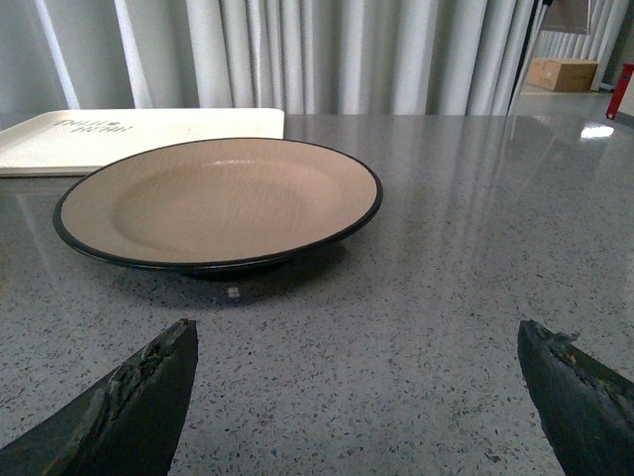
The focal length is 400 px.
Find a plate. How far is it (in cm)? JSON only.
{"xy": [221, 203], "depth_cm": 32.6}
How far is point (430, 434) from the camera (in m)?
0.17
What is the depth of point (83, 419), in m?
0.07
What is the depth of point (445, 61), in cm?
68.3
